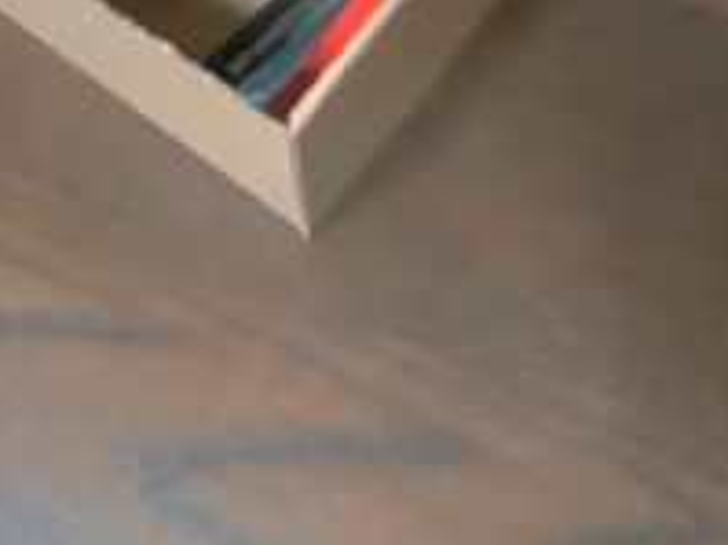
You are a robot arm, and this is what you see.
The distance of the surface at x=115, y=283 from the surface at x=9, y=1 is about 10 cm.
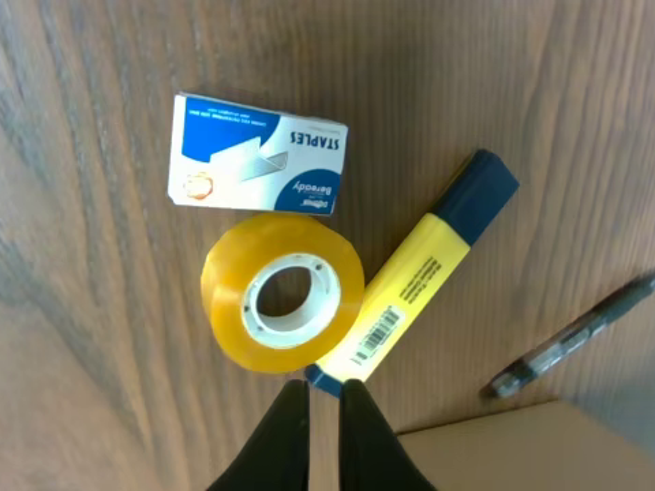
The distance of the surface at x=104, y=225 from the surface at x=37, y=77 is about 4 cm.
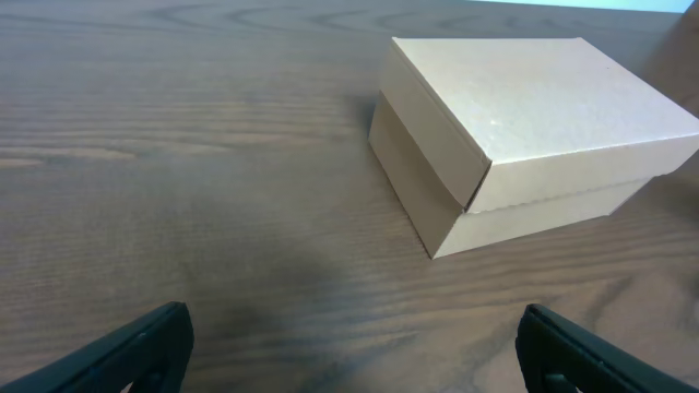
The distance of the surface at x=447, y=96 from the surface at x=413, y=356 is about 16 cm.
